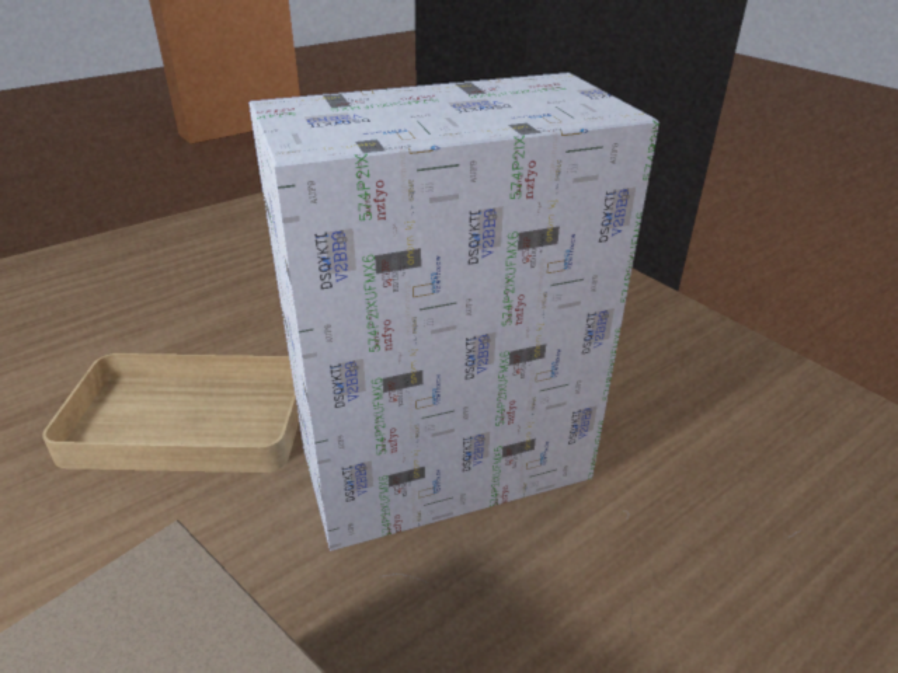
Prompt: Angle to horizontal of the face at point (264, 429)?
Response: 0°

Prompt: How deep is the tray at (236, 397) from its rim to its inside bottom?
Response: 0.7 in

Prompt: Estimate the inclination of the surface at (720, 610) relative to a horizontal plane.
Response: 0°

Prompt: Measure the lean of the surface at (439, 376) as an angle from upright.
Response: 0°

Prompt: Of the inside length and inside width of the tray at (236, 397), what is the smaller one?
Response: 3.0 in

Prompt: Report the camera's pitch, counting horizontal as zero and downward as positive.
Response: 35°

